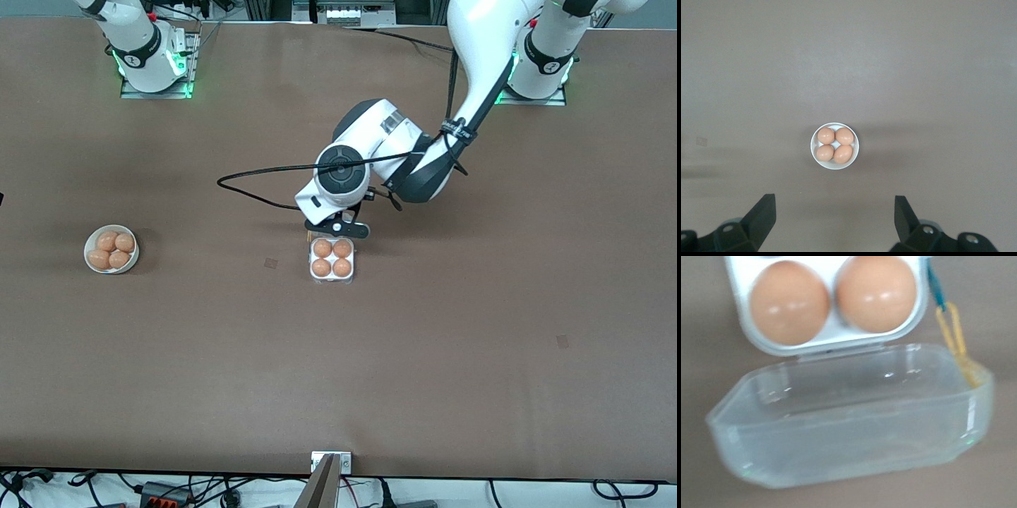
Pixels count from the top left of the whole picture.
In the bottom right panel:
Prompt: For my lab report, what is the width of the orange-brown egg at (875, 290)? No need to be exact.
Response: 4cm

Prompt: So how far away from us is the orange-brown egg at (875, 290) in this picture? No need to be exact.
Response: 17cm

